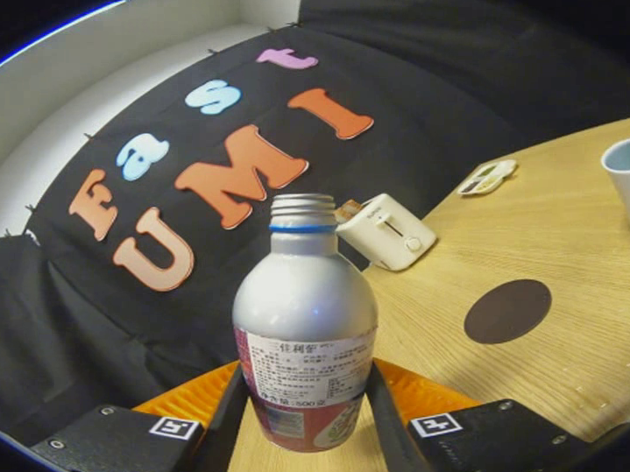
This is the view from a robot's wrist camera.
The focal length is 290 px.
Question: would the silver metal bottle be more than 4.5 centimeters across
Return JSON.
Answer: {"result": true}

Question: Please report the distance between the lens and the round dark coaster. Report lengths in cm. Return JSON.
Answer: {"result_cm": 23}

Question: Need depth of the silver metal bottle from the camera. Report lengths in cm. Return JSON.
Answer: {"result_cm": 10}

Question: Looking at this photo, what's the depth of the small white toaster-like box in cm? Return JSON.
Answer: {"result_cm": 55}

